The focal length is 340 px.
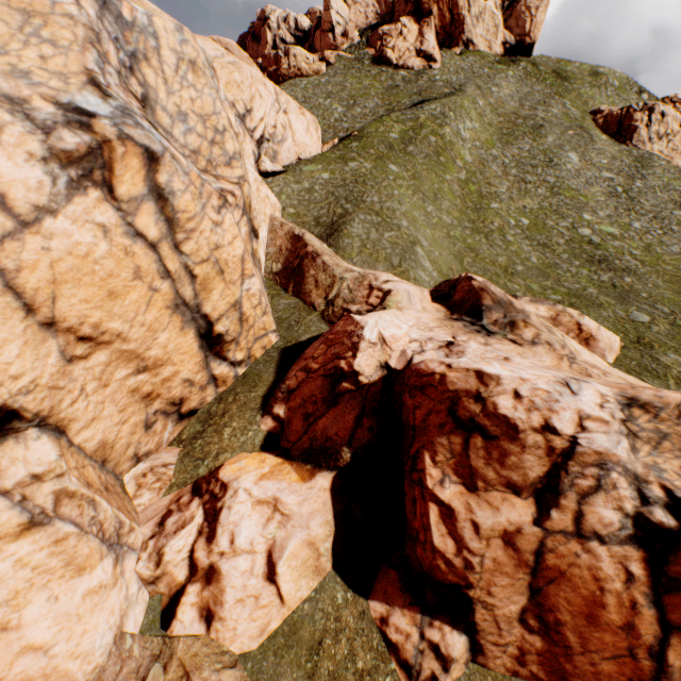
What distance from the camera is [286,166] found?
32.2 m

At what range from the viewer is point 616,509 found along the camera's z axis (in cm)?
945

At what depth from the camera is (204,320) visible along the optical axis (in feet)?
46.9

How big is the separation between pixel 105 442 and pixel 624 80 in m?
97.6

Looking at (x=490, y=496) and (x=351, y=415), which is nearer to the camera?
(x=490, y=496)

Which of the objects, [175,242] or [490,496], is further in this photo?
[175,242]

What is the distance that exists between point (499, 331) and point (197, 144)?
17.4m

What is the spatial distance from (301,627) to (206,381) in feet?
33.2

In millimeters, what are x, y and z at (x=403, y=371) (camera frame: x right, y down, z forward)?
(2664, 1321, 14328)

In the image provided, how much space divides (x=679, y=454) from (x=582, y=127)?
198 ft

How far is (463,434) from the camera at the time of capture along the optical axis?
11516 mm

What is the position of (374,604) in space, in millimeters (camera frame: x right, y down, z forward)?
(1087, 8579, 11047)

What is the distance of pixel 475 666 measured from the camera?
1007 cm

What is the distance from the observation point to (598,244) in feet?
106

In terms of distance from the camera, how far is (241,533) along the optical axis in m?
11.5

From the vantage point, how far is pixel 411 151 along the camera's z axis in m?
37.0

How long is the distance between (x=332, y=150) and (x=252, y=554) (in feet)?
122

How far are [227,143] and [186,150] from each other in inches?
77.9

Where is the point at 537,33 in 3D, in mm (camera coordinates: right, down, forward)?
(38839, -60405, 67000)

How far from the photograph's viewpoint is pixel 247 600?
1045cm

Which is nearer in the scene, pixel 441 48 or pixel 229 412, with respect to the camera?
pixel 229 412

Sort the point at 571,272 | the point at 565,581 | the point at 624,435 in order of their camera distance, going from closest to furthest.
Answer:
the point at 565,581, the point at 624,435, the point at 571,272

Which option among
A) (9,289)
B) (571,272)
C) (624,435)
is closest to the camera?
(9,289)
